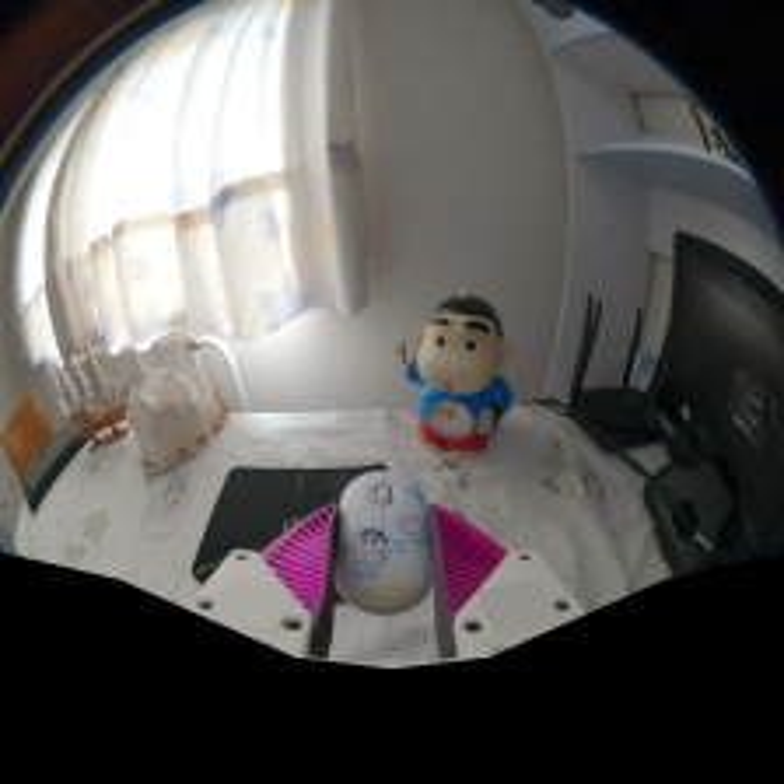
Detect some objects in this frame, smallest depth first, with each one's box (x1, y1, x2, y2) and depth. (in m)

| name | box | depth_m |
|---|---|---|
| cartoon boy figurine | [399, 290, 511, 455] | 0.353 |
| black mouse pad | [192, 466, 385, 581] | 0.361 |
| white drawstring bag | [126, 357, 228, 476] | 0.406 |

